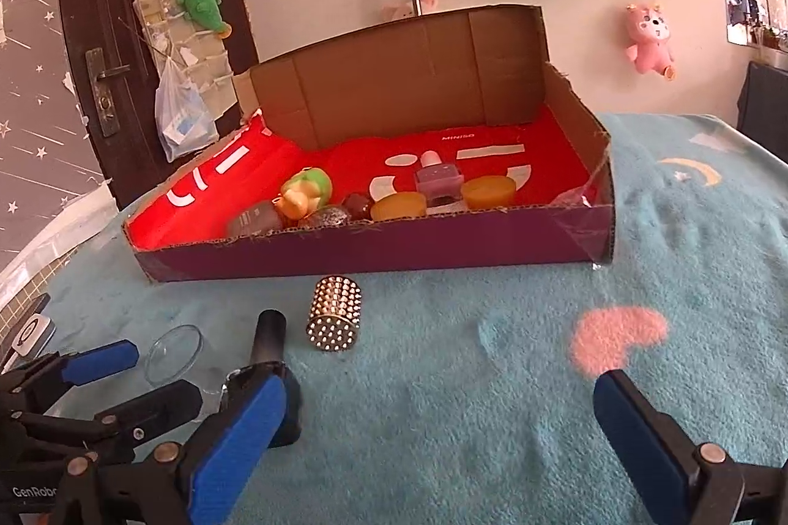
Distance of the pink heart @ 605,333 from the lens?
0.155 meters
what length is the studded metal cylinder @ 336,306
0.038 meters
